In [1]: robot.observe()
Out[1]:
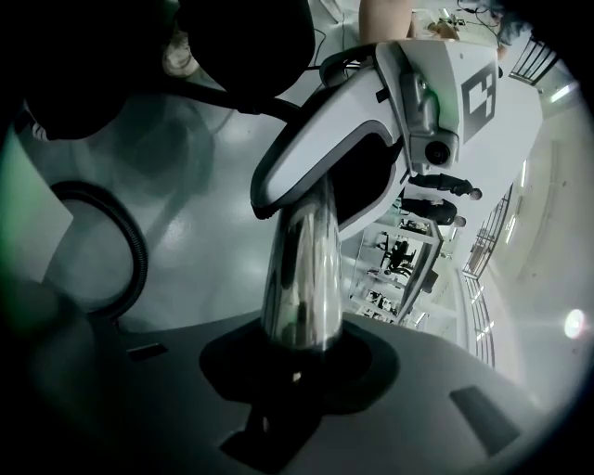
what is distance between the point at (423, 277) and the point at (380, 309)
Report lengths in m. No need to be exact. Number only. 0.8
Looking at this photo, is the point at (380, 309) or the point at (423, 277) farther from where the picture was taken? point at (380, 309)
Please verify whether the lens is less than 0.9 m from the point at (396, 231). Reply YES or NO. NO
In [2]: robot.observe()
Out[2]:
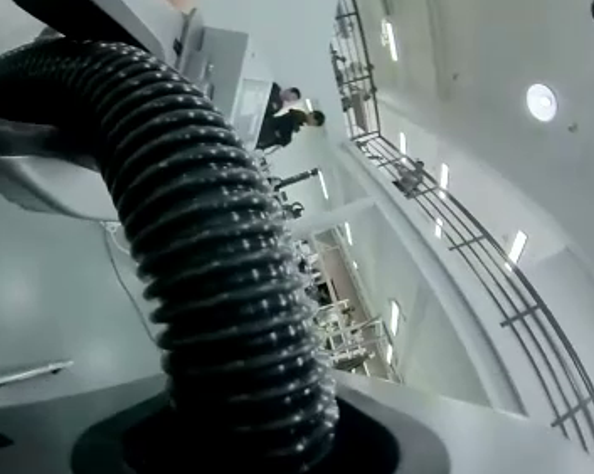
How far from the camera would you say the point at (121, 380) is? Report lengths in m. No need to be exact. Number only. 1.0
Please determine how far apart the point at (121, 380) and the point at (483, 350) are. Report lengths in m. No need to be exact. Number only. 3.2
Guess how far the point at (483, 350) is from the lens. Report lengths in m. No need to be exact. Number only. 2.3
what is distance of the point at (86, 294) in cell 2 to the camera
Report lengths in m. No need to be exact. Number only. 1.0
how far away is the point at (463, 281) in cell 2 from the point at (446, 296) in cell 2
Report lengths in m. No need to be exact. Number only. 0.3
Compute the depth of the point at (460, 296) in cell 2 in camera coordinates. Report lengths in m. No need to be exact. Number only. 2.8
